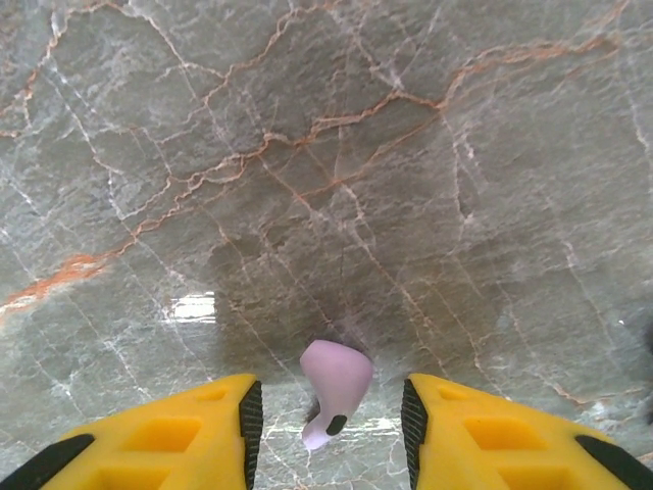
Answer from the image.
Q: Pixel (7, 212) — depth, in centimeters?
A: 8.8 cm
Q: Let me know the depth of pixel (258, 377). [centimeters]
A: 9.9 cm
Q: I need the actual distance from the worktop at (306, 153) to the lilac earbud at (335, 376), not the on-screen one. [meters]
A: 0.048 m
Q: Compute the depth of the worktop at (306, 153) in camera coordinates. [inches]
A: 3.1 in
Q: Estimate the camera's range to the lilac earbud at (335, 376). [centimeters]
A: 8.8 cm
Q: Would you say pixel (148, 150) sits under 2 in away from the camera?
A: no
